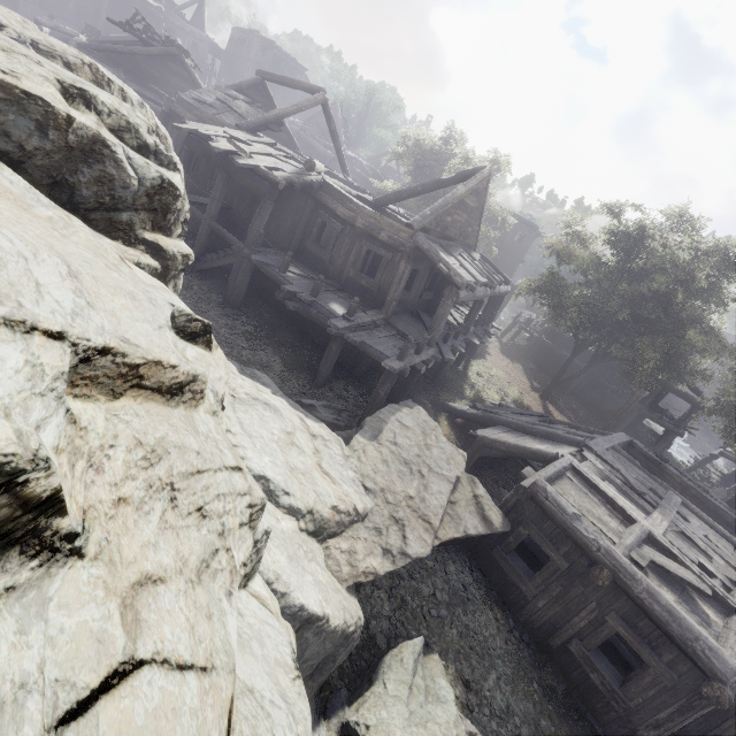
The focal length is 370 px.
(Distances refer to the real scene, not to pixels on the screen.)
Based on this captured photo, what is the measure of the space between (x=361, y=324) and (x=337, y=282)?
2.88 metres

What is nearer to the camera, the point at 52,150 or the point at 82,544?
the point at 82,544

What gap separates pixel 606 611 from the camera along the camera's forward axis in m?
7.86

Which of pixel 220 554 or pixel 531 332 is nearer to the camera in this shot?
pixel 220 554

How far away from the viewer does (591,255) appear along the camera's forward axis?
1944 centimetres

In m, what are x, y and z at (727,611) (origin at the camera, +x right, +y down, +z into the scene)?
(7.89, 5.34, 8.08)

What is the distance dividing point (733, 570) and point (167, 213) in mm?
15393

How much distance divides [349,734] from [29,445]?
6.52 meters

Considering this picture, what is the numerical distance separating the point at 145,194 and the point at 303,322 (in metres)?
10.3

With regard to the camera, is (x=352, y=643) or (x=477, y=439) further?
(x=477, y=439)

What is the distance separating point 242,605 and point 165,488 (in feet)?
3.71

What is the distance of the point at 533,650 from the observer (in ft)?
28.3

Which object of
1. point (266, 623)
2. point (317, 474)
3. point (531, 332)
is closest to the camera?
point (266, 623)

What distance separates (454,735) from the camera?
18.5 ft

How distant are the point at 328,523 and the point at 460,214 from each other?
529 inches

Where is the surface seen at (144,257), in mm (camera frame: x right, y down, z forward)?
(-3331, -1653, 5480)

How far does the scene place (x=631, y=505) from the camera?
392 inches

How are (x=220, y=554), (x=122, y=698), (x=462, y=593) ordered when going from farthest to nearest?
(x=462, y=593) → (x=220, y=554) → (x=122, y=698)

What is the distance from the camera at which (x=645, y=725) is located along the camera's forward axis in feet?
23.8

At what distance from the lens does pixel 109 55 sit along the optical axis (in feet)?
69.0

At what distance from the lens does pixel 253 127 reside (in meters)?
15.8

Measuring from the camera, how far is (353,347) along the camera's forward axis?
14445 millimetres

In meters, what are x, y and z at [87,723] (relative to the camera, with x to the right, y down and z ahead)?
(-0.85, 1.08, 1.12)
